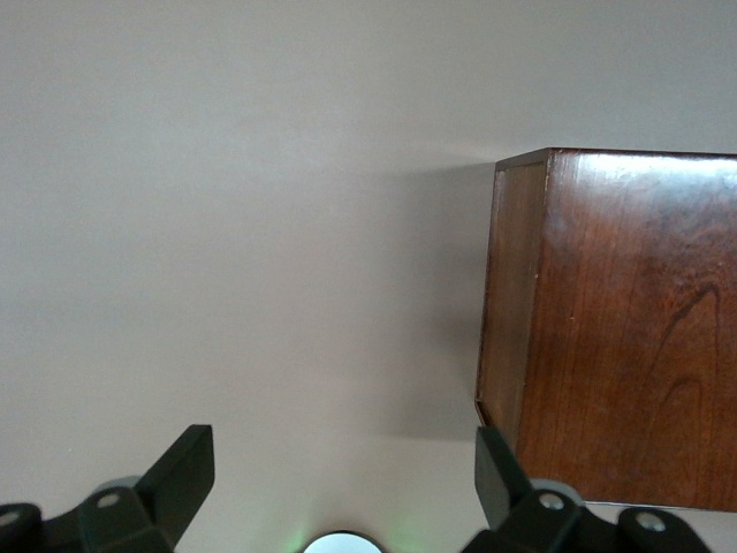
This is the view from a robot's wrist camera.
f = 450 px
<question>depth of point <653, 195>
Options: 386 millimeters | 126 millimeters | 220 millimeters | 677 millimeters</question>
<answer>386 millimeters</answer>
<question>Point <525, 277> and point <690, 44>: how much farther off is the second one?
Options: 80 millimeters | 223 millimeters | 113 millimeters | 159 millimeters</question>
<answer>113 millimeters</answer>
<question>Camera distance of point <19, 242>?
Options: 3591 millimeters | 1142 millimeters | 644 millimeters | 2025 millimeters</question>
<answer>644 millimeters</answer>
